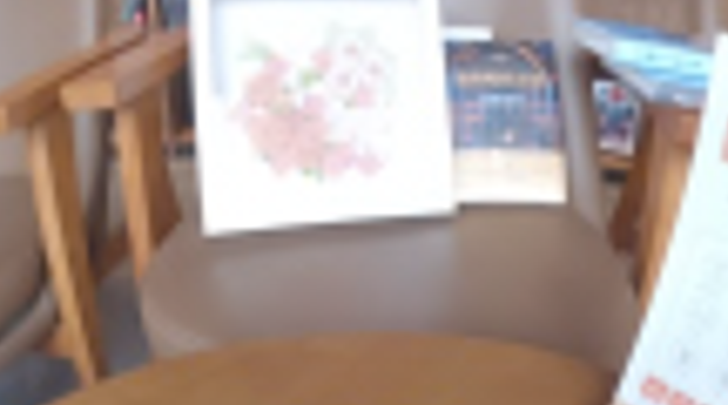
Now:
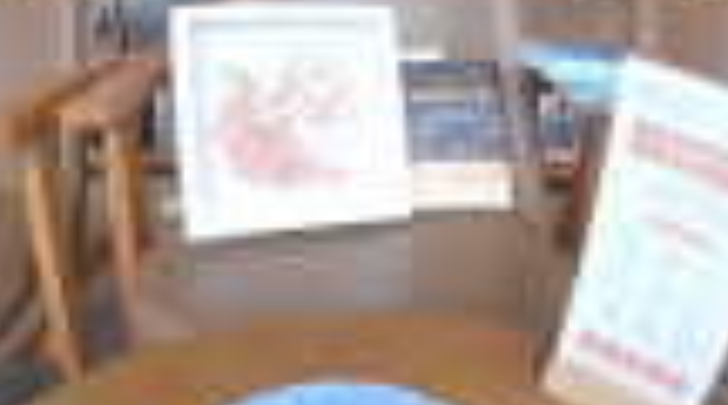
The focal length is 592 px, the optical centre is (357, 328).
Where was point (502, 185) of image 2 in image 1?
[555, 177]
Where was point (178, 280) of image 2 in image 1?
[195, 277]
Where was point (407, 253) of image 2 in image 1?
[449, 252]
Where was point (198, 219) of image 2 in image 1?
[218, 210]
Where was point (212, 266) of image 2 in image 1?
[233, 262]
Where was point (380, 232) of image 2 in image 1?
[420, 227]
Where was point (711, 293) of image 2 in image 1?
out of view
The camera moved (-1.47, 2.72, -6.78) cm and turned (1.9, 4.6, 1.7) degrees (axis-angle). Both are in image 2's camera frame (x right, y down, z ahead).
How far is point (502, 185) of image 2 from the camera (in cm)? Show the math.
Same point in image 1: (555, 177)
Lens distortion: too large to triangulate
Depth by eye ~ 76.9 cm
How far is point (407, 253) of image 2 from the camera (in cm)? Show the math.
Same point in image 1: (449, 252)
Lens distortion: small
Without the rotation = (449, 252) rotated by (-1.9, -4.6, -1.7) degrees = (399, 271)
Shift in y = 271 - 253 = 18 px
Pixels from centre = 271 - 328 = -57 px
Depth = (focal length * move down - pixels from centre * move ahead) / shift = (592 * 2.72 - (-57) * (-6.78)) / 18 = (1610.24 - 386.46) / 18 = 1223.78 / 18 = 68.0 cm
